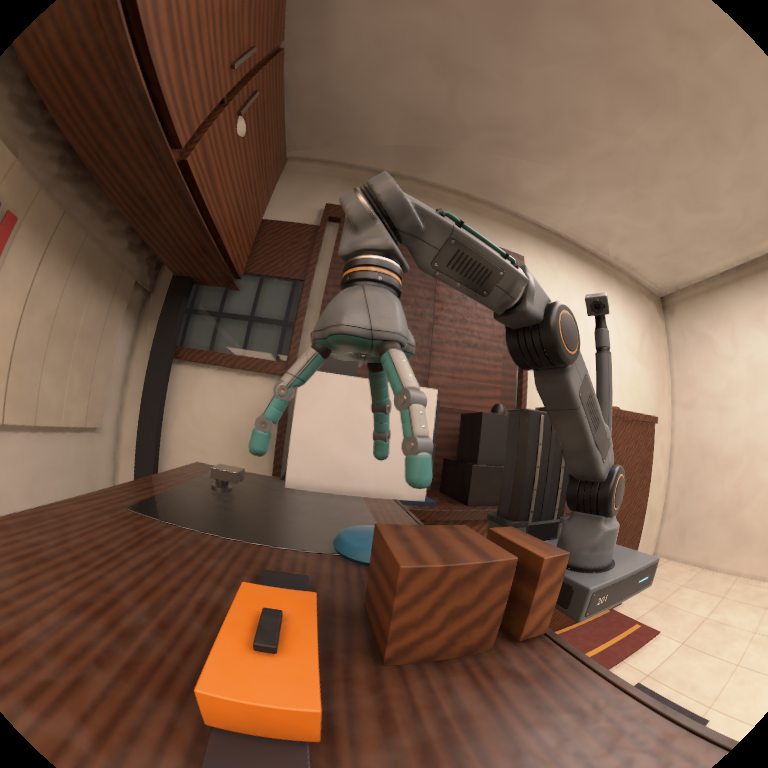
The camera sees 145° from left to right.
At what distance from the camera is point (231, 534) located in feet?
1.735

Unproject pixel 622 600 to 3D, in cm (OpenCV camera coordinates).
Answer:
(51.2, 46.5, 38.9)

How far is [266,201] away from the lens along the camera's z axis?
155.9 cm

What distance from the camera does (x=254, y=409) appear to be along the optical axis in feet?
4.935

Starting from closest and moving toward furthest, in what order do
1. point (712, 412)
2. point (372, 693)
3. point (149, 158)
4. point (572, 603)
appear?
point (372, 693) < point (572, 603) < point (149, 158) < point (712, 412)

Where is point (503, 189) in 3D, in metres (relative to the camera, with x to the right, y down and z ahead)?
(0.893, -1.454, 1.831)

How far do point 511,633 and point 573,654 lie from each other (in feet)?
0.311

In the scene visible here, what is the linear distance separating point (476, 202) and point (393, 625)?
99.02 inches

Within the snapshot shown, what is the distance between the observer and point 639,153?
1.044 metres

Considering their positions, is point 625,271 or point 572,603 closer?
point 572,603

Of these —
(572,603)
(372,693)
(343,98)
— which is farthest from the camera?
(343,98)

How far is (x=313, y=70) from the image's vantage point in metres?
1.010

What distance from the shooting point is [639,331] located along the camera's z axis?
2266mm

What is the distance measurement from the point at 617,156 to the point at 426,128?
1.287m

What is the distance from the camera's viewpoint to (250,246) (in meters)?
1.527

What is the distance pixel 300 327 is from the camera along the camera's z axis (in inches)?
61.01

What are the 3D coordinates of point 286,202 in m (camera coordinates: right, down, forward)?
(-0.642, -1.195, 1.688)

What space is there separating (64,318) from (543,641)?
173.1 centimetres

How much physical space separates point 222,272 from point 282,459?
3.322ft

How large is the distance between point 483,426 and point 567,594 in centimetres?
93.3

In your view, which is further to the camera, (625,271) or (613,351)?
(625,271)

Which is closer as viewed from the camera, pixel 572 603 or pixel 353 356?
pixel 353 356

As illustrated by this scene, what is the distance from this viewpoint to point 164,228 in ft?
3.011
